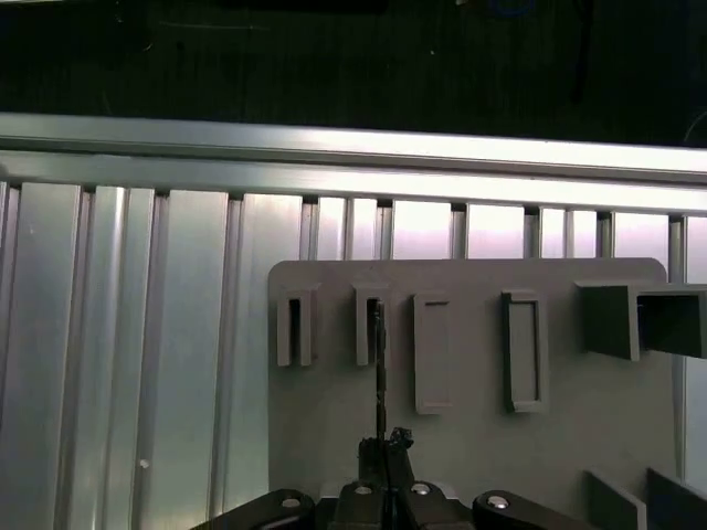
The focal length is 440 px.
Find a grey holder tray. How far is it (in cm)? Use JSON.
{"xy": [531, 380], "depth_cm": 21.4}
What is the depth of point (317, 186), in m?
0.232
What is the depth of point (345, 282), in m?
0.224
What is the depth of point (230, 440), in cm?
22.5
